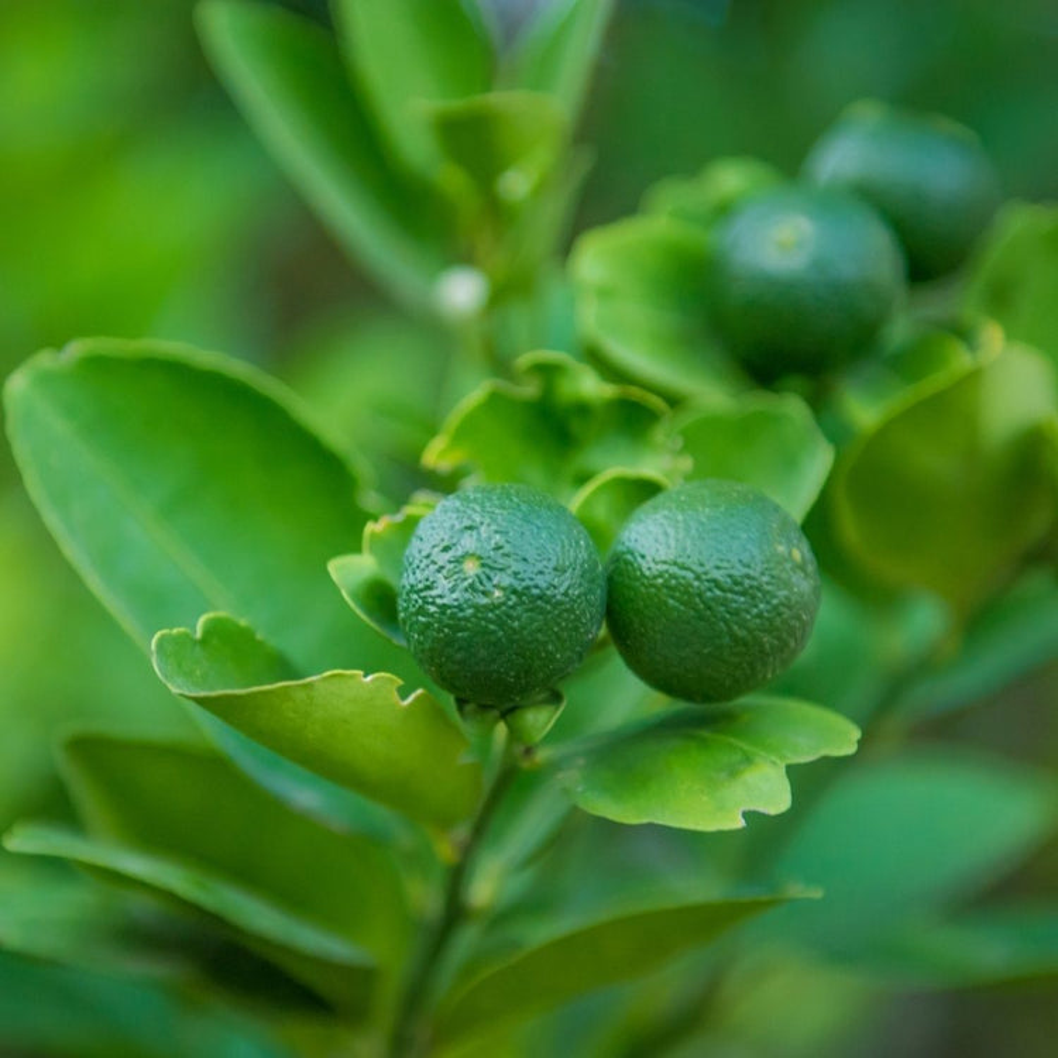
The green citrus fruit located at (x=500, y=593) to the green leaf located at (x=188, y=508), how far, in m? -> It comes to 0.073m.
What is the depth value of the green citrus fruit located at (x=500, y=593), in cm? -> Somewhere near 29.3cm.
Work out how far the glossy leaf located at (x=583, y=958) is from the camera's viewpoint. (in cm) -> That's 33.3cm.
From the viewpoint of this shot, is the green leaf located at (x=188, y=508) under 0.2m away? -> no
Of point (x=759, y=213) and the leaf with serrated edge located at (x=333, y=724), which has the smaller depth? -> Should be the leaf with serrated edge located at (x=333, y=724).
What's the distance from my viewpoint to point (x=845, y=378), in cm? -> 37.2cm, roughly.
